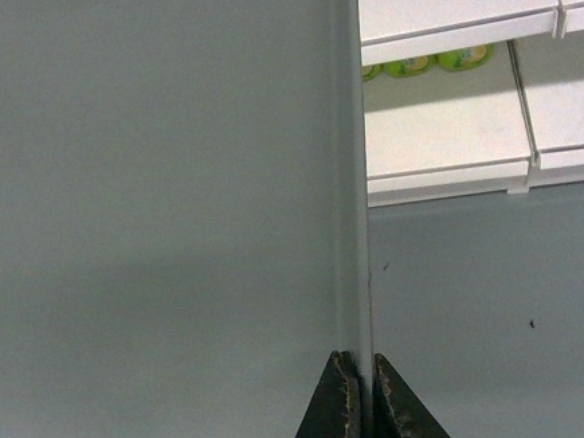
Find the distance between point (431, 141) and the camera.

That's 930 millimetres.

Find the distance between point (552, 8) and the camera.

That's 691 millimetres.

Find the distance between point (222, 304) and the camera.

That's 119 millimetres.

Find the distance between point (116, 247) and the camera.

That's 135 millimetres.

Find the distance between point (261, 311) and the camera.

That's 115 millimetres.

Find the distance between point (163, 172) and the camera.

That's 140 millimetres.

